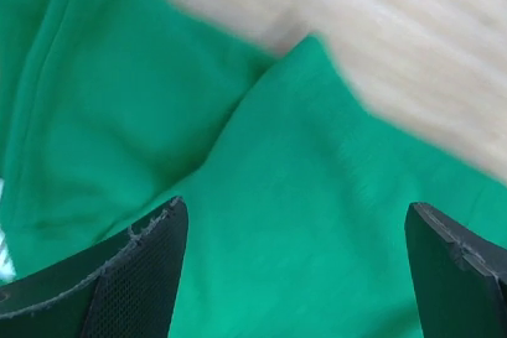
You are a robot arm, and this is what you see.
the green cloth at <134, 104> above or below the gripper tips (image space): Above.
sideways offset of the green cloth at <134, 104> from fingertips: Left by 0.06 m.
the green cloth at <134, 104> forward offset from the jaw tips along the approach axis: 0.05 m.
